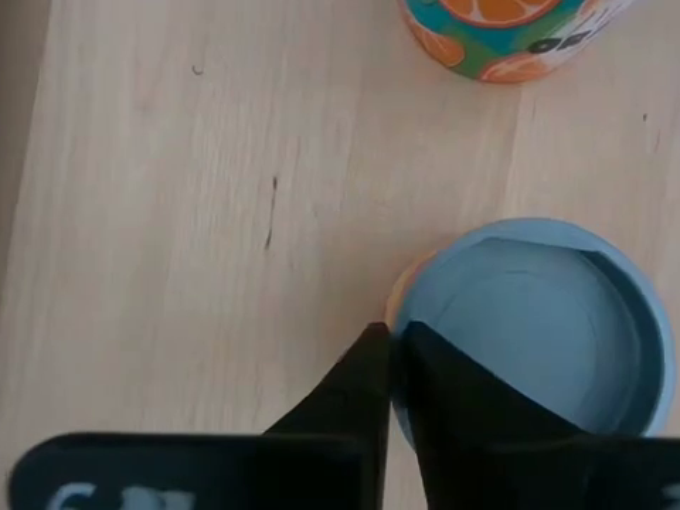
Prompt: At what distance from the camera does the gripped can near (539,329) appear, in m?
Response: 0.117 metres from the camera.

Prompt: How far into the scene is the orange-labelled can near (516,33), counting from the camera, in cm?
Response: Roughly 10.7 centimetres.

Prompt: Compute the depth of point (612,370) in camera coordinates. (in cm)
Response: Roughly 11.7 centimetres from the viewpoint.

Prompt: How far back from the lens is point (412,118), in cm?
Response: It's 13.4 centimetres away.

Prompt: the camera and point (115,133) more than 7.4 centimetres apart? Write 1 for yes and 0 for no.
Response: 1

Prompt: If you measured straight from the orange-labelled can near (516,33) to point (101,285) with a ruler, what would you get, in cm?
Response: That's roughly 12.9 centimetres.

